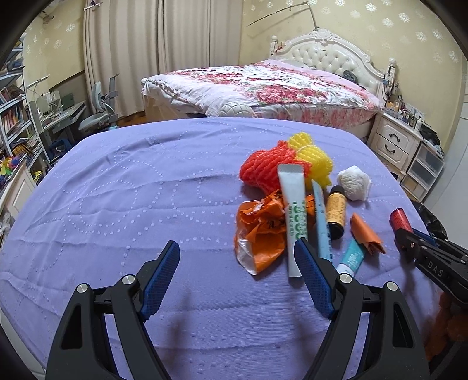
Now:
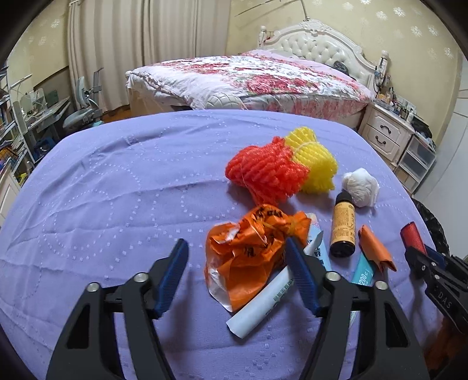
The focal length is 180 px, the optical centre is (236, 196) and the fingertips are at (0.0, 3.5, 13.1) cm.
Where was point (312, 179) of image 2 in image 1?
[312, 177]
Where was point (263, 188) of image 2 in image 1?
[273, 185]
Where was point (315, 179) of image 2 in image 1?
[314, 177]
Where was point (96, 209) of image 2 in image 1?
[121, 195]
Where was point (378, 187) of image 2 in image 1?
[370, 182]
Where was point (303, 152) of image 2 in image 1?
[302, 154]
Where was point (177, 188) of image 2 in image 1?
[194, 180]
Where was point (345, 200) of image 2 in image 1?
[337, 191]
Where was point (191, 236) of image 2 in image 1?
[204, 216]
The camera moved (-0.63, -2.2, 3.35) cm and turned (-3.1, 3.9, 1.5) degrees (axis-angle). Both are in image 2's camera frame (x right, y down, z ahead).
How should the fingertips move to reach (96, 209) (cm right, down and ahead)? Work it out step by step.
In image 1: (121, 195)
Lens distortion: too large to triangulate
Depth ≈ 15.5 cm
Right of the camera ≈ -15.6 cm
Down from the camera ≈ 1.5 cm
Offset = (right, down, depth) - fingertips = (-15.6, 1.5, 15.5) - (0.0, 3.5, 13.1) = (-15.6, -2.0, 2.4) cm
Between the fingers? no
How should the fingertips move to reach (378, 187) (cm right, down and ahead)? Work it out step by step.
In image 1: (370, 182)
Lens distortion: too large to triangulate
Depth ≈ 16.3 cm
Right of the camera ≈ 16.8 cm
Down from the camera ≈ -1.1 cm
Offset = (right, down, depth) - fingertips = (16.8, -1.1, 16.3) - (0.0, 3.5, 13.1) = (16.8, -4.6, 3.2) cm
Between the fingers? no
